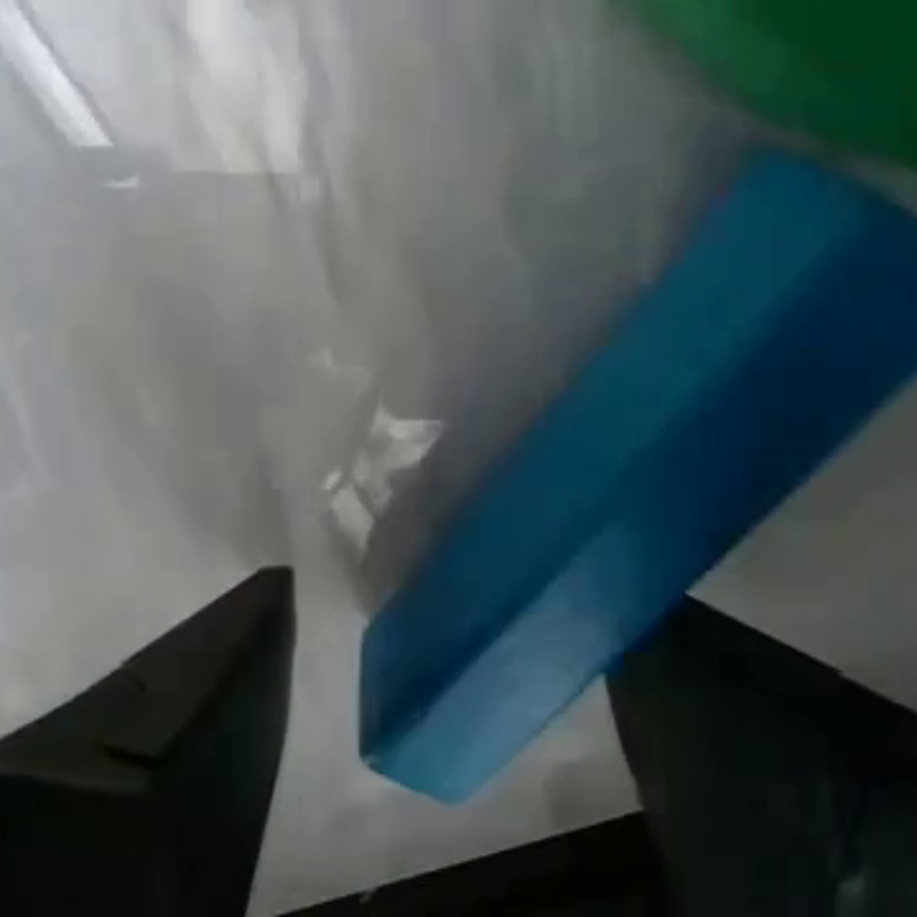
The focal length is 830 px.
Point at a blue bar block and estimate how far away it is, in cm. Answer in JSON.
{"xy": [811, 296], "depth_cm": 6.8}
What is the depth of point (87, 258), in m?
0.091
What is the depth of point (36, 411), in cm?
10.0
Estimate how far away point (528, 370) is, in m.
0.095
